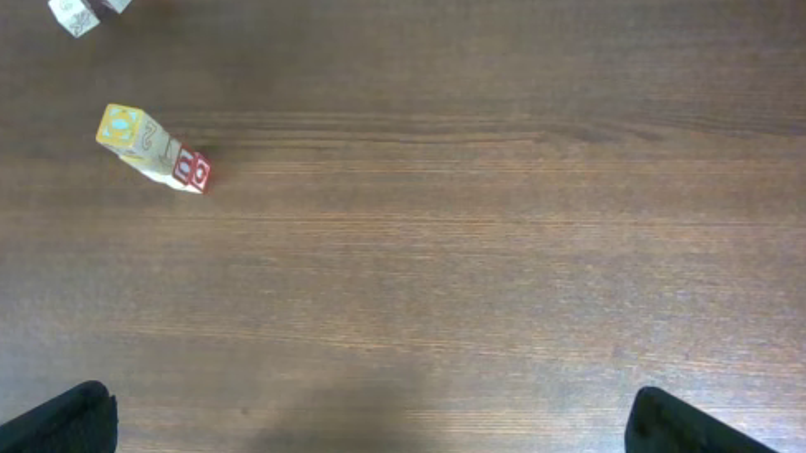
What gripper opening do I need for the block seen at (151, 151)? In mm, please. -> 39
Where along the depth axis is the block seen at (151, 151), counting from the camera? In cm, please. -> 41.3
